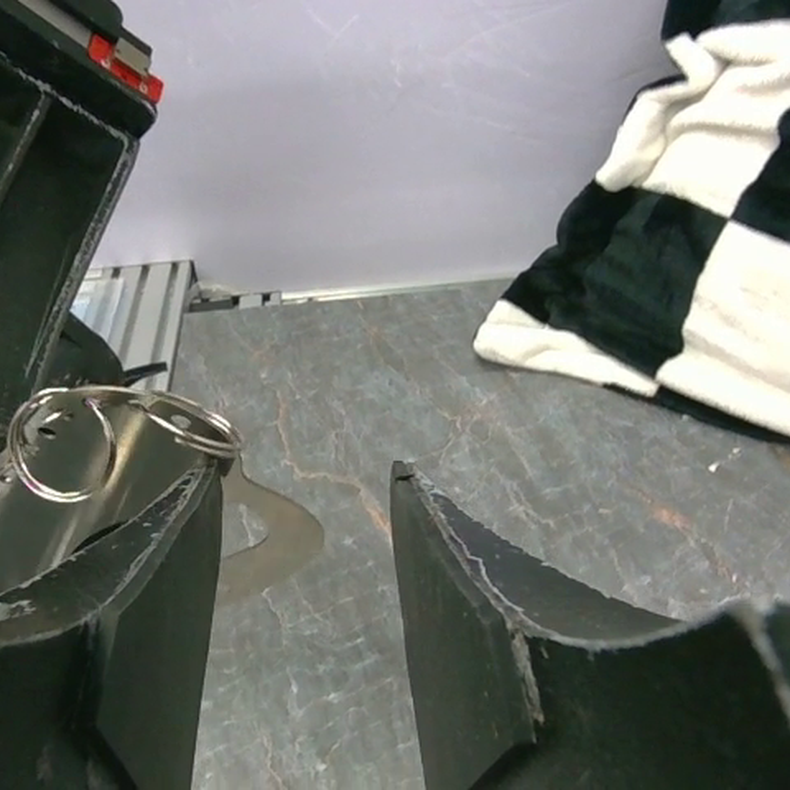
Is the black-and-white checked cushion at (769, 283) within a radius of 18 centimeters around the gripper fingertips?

No

